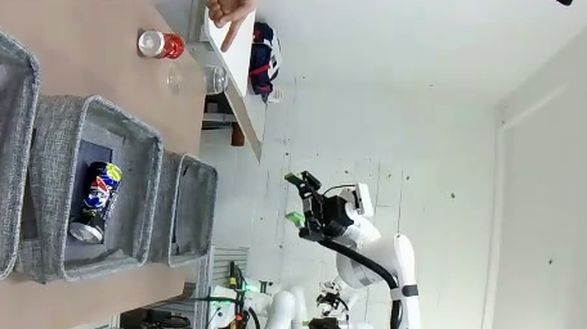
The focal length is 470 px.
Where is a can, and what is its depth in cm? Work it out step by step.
Pixel: (88, 226)
Edges: (83, 242), (108, 163)
Apparent size = sqrt((108 - 83)^2 + (242 - 163)^2) = 83 px
Physical size: about 12.0 cm
Distance from the camera = focal length * physical size / apparent size = 470 * 12.0 / 83 = 68.0 cm
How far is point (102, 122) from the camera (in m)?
0.649
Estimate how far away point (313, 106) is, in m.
3.663
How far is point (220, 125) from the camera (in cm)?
367.1
